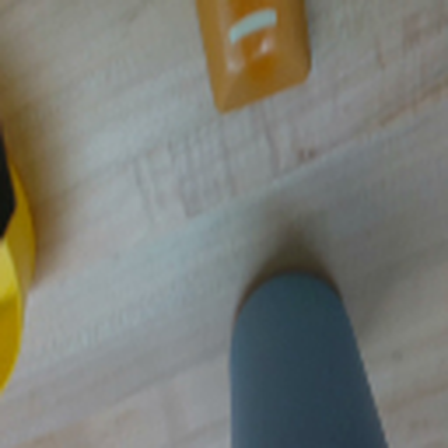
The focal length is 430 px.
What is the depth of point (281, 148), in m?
0.232
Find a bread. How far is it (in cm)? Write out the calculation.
Position in the image: (257, 47)
Edges: (209, 56), (305, 38)
Size in pixels = √((305 - 209)² + (56 - 38)²) = 98 px
True size ≈ 4.4 cm
Distance = focal length · true size / size in pixels = 430 · 4.4 / 98 = 19.3 cm
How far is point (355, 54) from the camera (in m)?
0.217
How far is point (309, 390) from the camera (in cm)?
19.5
